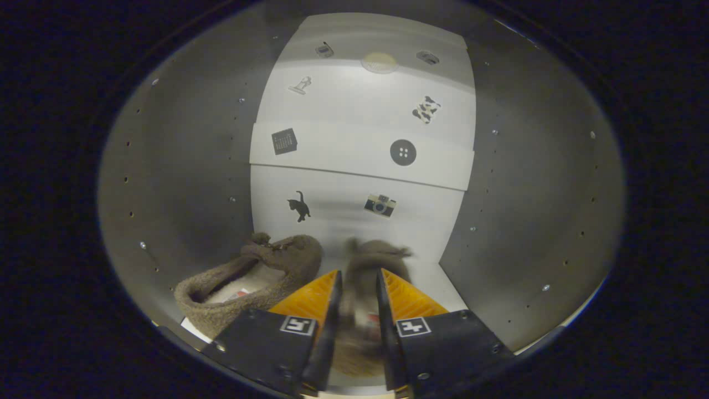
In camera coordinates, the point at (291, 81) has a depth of 20 centimetres.
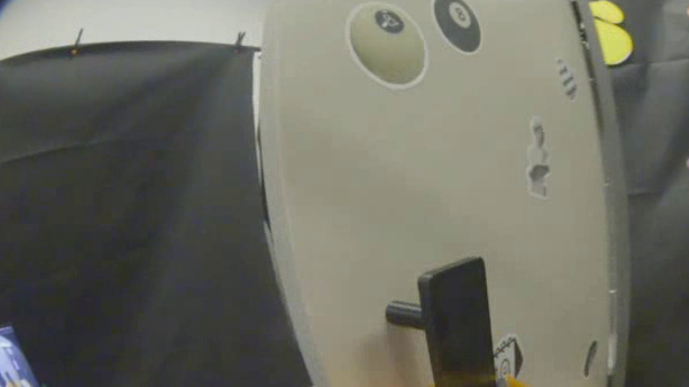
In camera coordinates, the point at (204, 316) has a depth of 111 centimetres.
